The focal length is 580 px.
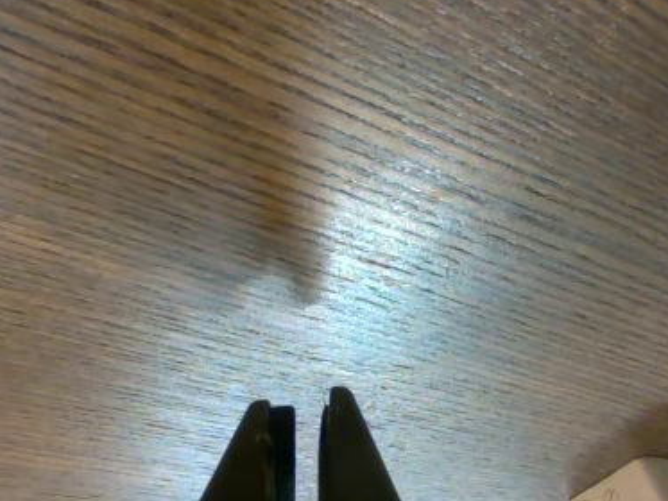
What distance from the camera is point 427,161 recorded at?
0.273ft

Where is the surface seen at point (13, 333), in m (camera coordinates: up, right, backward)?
(-0.015, -0.057, -0.099)

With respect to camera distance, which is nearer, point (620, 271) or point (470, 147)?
point (470, 147)

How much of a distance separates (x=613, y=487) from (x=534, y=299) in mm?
87

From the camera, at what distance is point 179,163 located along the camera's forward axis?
3.08 inches

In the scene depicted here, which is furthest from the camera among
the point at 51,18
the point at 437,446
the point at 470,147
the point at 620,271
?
the point at 437,446

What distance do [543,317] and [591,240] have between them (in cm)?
2.0

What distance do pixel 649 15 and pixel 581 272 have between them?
46 mm

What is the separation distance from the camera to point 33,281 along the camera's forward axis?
0.297ft

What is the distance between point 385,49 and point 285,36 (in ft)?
0.04

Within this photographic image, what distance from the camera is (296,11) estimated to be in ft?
0.21

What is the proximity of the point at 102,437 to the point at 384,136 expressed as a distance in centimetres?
9.3

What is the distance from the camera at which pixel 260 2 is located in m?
0.06

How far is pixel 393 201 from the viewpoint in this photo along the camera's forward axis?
0.287 feet

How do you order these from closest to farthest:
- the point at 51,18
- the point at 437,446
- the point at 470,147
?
1. the point at 51,18
2. the point at 470,147
3. the point at 437,446

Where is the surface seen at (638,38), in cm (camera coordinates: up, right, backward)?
(2.6, 3.8, -7.4)

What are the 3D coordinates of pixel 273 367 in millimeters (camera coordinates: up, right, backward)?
(-23, -12, -114)

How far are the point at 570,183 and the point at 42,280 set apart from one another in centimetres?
8.4

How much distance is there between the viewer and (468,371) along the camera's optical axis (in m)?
0.12

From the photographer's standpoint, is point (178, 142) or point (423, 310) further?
point (423, 310)

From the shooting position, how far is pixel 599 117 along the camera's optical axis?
0.08m

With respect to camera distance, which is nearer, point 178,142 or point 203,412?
point 178,142

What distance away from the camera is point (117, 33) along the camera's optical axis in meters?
0.06
